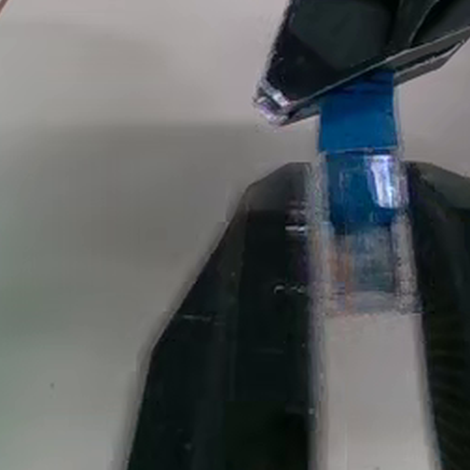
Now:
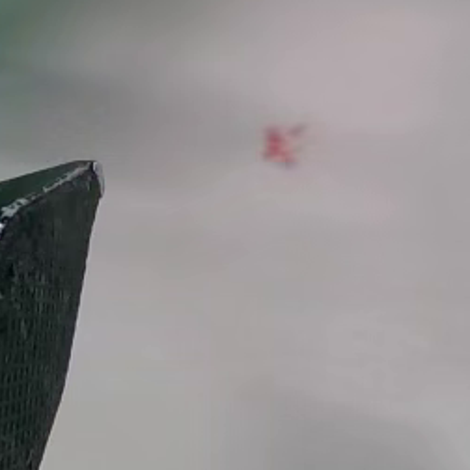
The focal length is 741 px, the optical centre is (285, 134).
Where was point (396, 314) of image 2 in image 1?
out of view
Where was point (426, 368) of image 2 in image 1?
out of view
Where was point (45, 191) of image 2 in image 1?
on the gripper
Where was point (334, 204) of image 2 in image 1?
out of view
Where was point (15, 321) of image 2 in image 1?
on the gripper
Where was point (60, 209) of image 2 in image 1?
on the gripper
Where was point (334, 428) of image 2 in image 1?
out of view
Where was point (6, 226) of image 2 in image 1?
on the gripper
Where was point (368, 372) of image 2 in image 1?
out of view
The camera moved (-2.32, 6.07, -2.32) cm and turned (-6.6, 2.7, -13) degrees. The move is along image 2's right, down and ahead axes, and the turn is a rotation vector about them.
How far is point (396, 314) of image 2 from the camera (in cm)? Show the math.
Match in image 1: out of view, so can't triangulate
Depth by eye ≈ 14.3 cm
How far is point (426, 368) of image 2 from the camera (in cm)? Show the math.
Match in image 1: out of view, so can't triangulate
Depth by eye ≈ 13.5 cm
